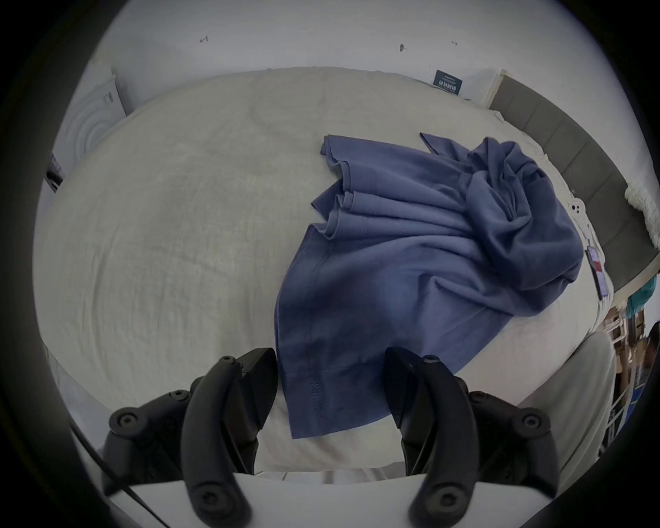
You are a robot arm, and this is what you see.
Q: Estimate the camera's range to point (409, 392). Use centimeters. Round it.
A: Looks like 7 centimeters.
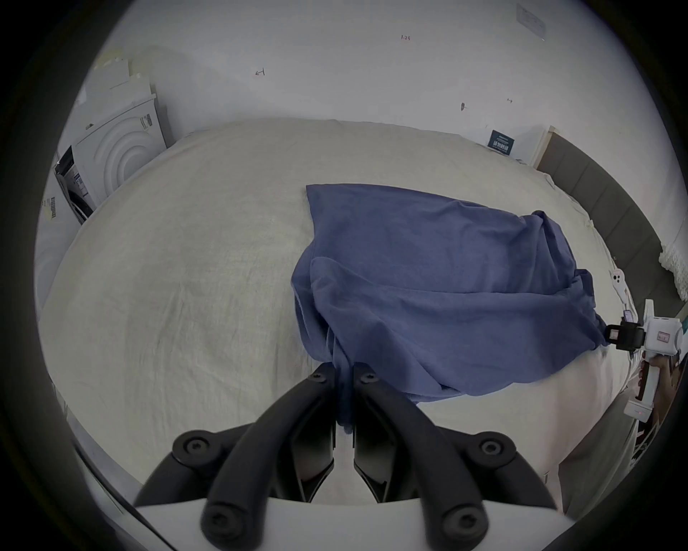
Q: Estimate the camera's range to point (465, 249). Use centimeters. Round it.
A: Looks like 25 centimeters.
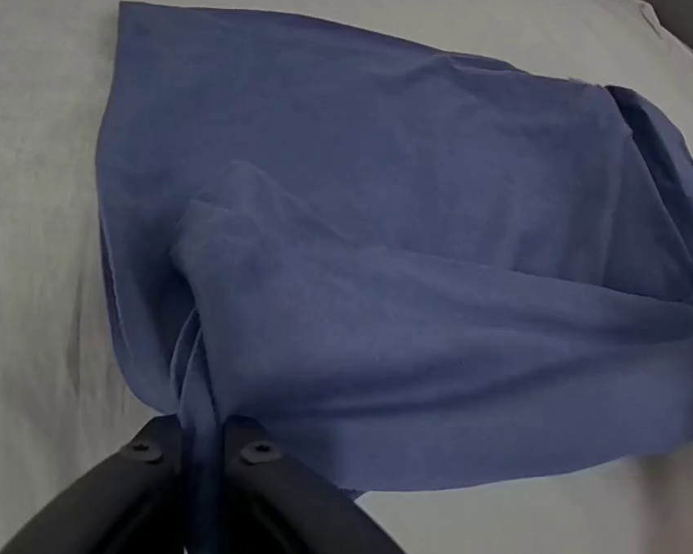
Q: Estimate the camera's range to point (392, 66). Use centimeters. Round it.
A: Looks like 30 centimeters.
